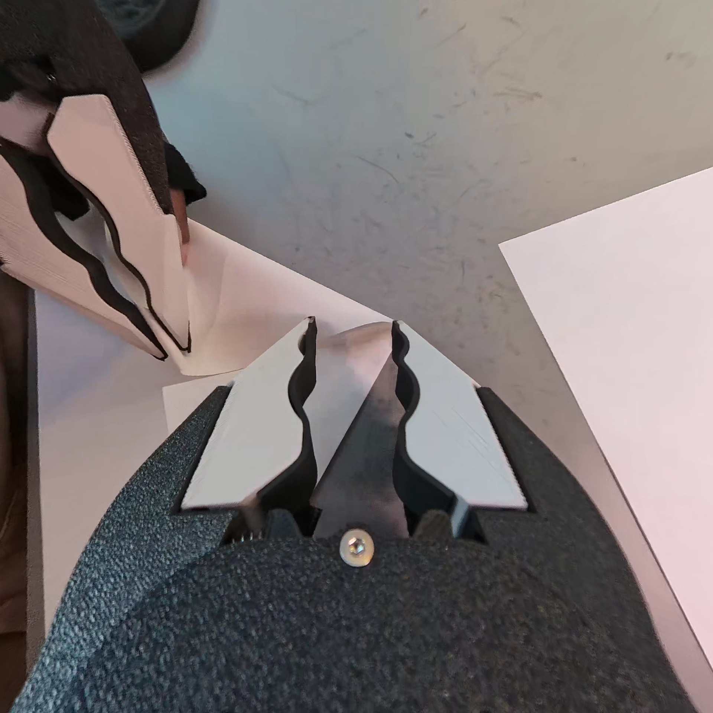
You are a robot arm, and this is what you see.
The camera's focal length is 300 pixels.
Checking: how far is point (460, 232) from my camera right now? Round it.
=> From the look of it, point (460, 232) is 7 inches from the camera.
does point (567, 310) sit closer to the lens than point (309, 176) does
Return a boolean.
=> true
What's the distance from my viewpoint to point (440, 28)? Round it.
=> From the viewpoint of this photo, point (440, 28) is 8 inches away.
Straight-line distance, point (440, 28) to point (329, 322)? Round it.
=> The distance separating point (440, 28) and point (329, 322) is roughly 8 inches.
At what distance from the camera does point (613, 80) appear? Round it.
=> The camera sees point (613, 80) at a depth of 7 inches.
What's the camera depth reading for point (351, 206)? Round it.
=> Point (351, 206) sits 7 inches from the camera.
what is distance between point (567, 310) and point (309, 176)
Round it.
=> The Euclidean distance from point (567, 310) to point (309, 176) measures 7 inches.
